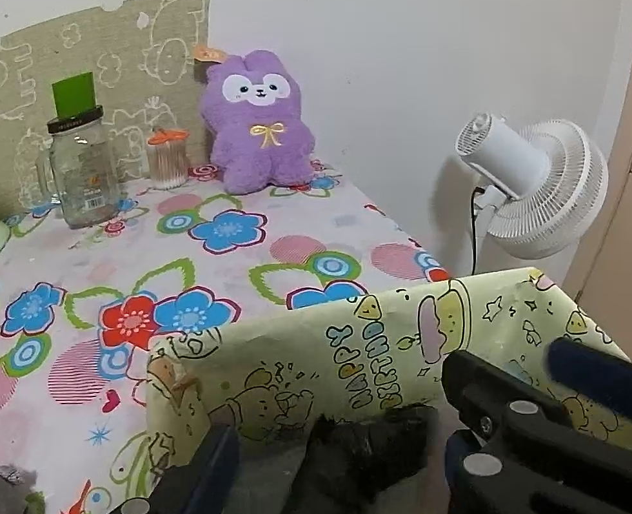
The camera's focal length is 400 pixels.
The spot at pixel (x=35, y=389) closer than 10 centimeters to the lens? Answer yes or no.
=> No
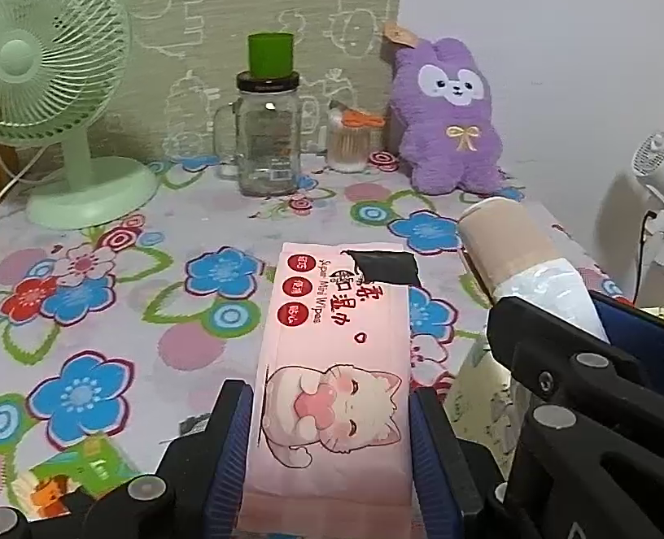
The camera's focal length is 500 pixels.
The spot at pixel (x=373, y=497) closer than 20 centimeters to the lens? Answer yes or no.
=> Yes
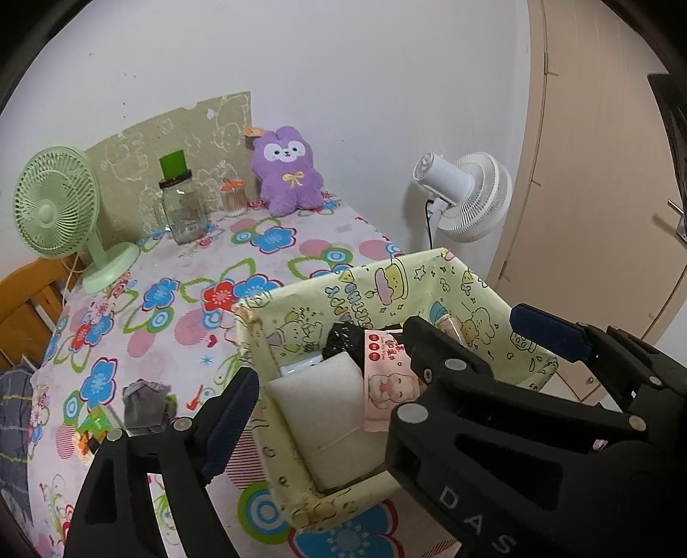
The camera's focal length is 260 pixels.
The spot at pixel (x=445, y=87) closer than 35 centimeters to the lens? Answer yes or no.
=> No
